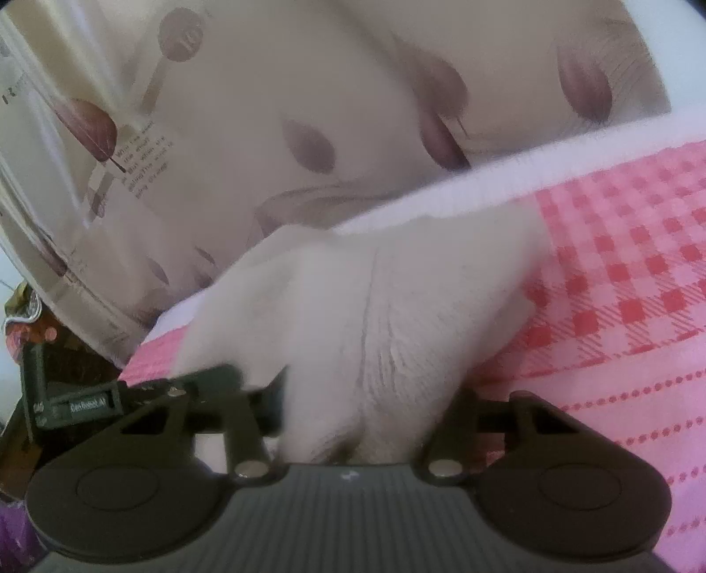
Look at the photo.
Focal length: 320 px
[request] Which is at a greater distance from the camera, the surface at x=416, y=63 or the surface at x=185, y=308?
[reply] the surface at x=185, y=308
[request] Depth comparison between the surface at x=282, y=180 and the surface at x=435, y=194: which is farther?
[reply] the surface at x=282, y=180
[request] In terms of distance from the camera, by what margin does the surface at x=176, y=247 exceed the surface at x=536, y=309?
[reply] 445 millimeters
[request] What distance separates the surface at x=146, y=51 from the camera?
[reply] 299 millimeters
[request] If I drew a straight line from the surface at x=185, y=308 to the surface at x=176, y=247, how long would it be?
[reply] 138 millimeters
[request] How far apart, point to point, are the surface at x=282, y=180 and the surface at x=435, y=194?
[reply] 210 millimeters
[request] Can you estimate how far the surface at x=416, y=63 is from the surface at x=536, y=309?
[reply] 224 millimeters
